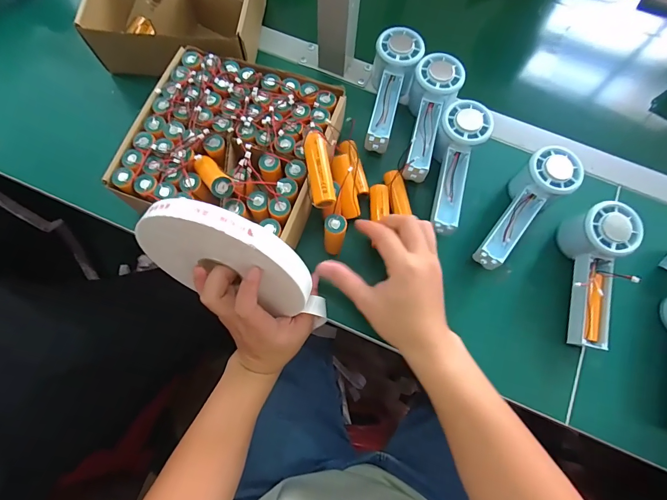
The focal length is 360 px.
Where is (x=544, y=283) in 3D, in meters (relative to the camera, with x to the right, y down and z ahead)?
(0.242, 0.039, 0.415)

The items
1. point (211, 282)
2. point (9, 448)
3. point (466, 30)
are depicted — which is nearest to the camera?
point (211, 282)

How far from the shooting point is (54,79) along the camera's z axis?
0.559 meters

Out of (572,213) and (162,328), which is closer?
(572,213)

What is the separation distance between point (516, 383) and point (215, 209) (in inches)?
14.22

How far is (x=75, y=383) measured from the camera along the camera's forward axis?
63.3 cm

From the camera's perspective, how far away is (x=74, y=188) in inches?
25.16

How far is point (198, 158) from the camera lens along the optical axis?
13.97 inches

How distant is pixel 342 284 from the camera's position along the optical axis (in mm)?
354

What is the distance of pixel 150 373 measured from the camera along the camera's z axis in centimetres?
75.1

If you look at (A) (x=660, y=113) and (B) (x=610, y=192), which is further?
(A) (x=660, y=113)

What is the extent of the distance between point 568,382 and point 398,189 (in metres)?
0.277

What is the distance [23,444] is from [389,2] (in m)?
0.993

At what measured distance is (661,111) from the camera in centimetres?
52.5

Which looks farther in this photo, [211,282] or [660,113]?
[660,113]

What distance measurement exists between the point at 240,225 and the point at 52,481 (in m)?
0.668

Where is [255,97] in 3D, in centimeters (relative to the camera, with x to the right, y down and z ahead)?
(-8.2, -16.2, 38.5)

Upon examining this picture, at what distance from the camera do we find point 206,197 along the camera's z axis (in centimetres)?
36.1

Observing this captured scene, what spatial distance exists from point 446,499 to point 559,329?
288 millimetres

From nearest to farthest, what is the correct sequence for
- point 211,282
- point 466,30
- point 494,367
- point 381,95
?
point 211,282 < point 494,367 < point 381,95 < point 466,30

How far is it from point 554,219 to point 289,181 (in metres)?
0.315

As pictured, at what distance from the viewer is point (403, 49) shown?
43.5 centimetres

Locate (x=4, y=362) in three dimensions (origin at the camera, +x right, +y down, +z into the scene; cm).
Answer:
(-47.4, 16.2, 52.3)
